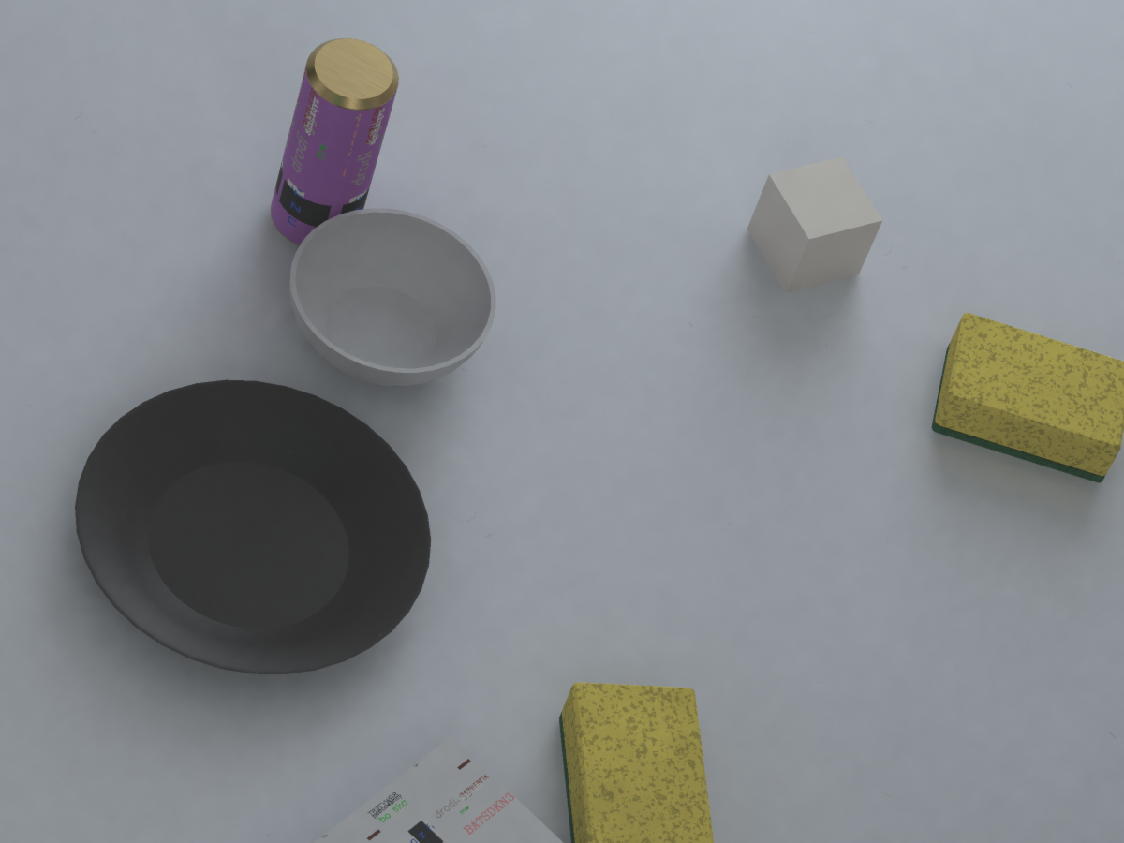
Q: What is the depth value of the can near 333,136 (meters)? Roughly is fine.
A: The range from the camera to the can near 333,136 is 2.2 m.
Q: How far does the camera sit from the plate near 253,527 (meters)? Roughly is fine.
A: From where the picture was taken, the plate near 253,527 is about 2.2 m away.
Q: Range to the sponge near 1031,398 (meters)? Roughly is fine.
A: The range from the camera to the sponge near 1031,398 is 2.3 m.
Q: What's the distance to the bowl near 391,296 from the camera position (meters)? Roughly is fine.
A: The distance between the lens and the bowl near 391,296 is 2.3 m.
